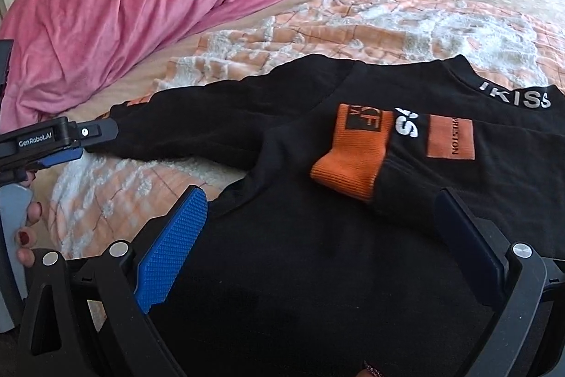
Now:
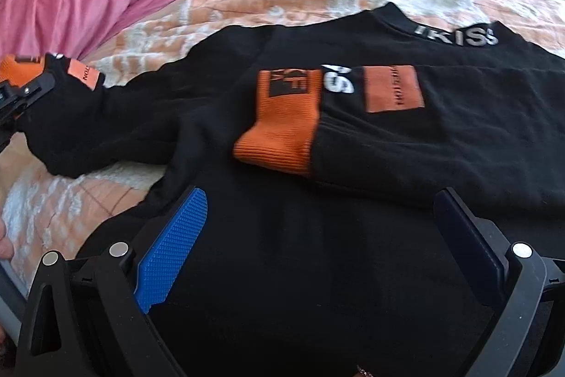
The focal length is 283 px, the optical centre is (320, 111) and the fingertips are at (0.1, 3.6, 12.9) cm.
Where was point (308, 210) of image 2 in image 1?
[363, 231]
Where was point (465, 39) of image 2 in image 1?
[522, 100]
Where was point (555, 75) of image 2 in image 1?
out of view
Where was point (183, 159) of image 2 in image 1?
[263, 169]
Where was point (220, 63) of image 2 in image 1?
[301, 88]
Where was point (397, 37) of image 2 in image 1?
[463, 90]
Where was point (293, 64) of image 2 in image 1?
[369, 102]
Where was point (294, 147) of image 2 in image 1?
[361, 177]
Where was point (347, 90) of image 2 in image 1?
[413, 135]
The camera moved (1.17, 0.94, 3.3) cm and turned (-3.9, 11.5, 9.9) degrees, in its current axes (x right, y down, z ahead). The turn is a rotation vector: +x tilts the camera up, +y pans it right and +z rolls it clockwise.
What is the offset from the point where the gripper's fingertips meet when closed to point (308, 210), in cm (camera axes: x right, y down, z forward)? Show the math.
Same point in image 1: (363, 231)
Lens distortion: too large to triangulate
Depth ≈ 15.1 cm
Right of the camera ≈ -0.6 cm
Down from the camera ≈ 5.5 cm
Offset = (right, down, depth) - fingertips = (-0.6, 5.5, 15.1) - (0.1, 3.6, 12.9) = (-0.7, 1.9, 2.2) cm
Between the fingers? no
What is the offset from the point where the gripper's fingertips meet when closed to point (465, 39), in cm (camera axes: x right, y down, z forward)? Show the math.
Same point in image 1: (522, 100)
Lens distortion: too large to triangulate
Depth ≈ 24.9 cm
Right of the camera ≈ 14.5 cm
Down from the camera ≈ -7.1 cm
Offset = (right, down, depth) - fingertips = (14.5, -7.1, 24.9) - (0.1, 3.6, 12.9) = (14.4, -10.7, 12.0) cm
Between the fingers? no
